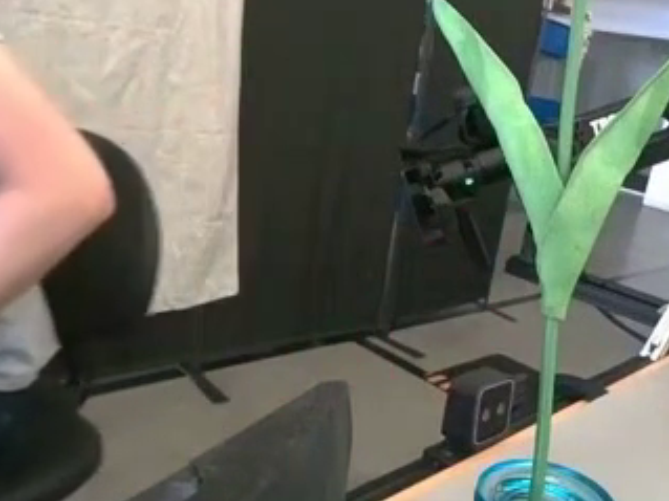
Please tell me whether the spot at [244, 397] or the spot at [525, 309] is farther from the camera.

spot at [525, 309]

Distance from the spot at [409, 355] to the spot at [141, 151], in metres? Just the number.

1.26

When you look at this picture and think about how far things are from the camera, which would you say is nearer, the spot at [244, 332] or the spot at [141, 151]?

spot at [141, 151]

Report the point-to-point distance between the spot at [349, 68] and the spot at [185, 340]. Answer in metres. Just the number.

1.08

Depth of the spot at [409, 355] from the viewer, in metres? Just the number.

2.70

